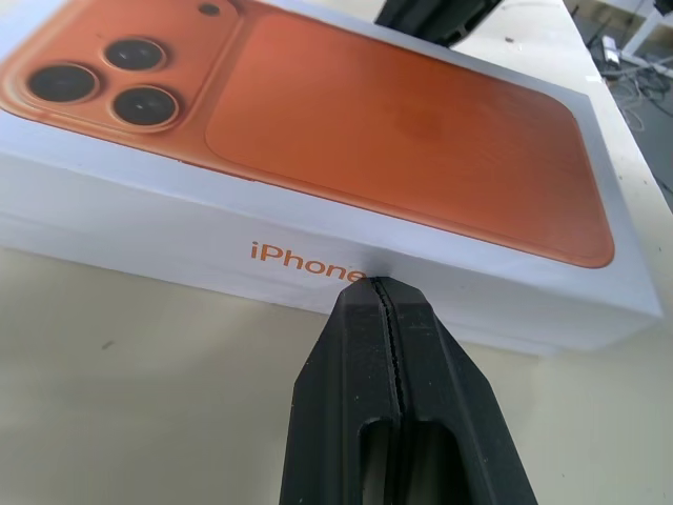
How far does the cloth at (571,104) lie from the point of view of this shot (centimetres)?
I don't see the cloth anywhere in the frame.
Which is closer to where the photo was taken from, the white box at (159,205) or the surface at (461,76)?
the white box at (159,205)
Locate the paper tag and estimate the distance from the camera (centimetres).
The camera can't see the paper tag from here.
